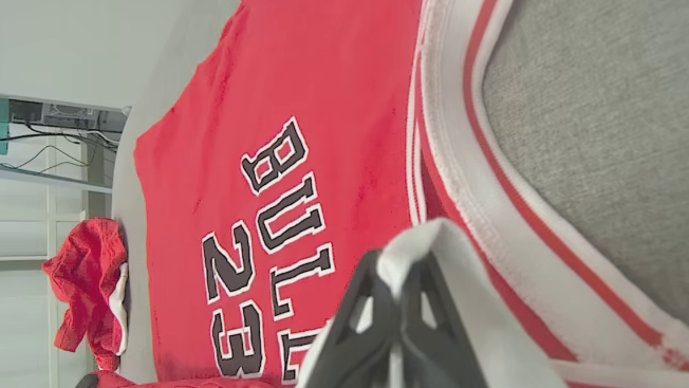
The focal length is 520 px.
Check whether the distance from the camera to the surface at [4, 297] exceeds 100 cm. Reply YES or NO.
YES
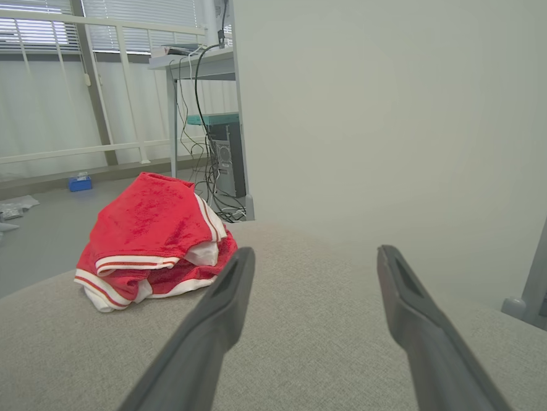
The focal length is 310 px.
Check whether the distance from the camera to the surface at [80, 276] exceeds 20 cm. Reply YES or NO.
YES
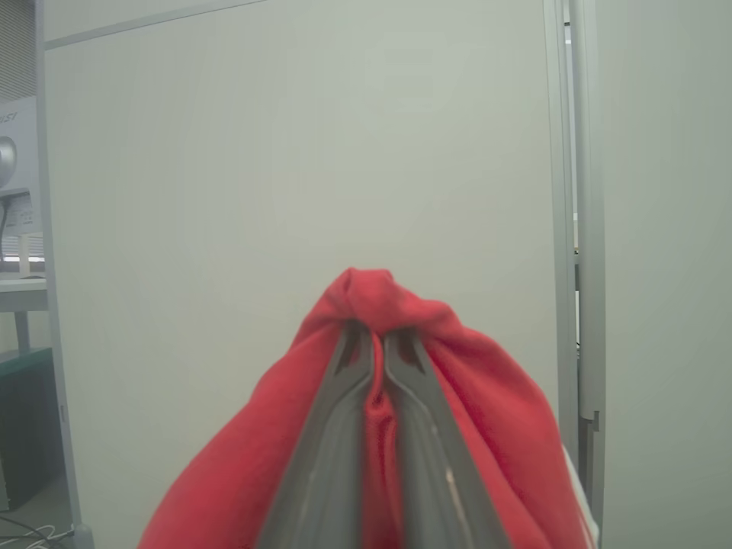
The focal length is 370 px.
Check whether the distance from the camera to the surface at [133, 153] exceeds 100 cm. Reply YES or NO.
NO
